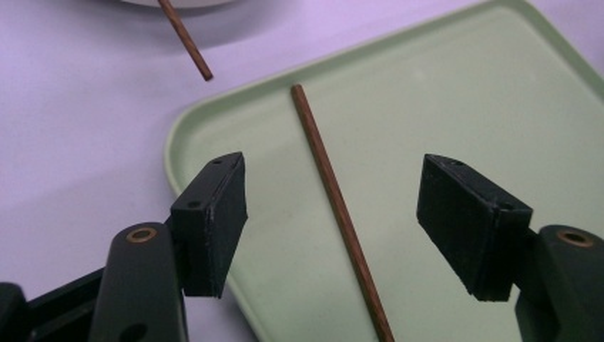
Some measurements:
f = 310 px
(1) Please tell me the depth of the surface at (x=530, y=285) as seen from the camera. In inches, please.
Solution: 2.6 inches or so.
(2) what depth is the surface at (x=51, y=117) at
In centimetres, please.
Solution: Around 14.4 centimetres.
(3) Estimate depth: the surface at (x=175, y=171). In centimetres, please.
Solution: Looks like 14.3 centimetres.
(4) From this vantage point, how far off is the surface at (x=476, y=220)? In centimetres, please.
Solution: Estimated at 7.5 centimetres.
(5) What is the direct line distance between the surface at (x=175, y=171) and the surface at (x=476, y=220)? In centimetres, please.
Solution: Best guess: 12.2 centimetres.
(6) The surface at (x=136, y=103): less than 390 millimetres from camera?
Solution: Yes
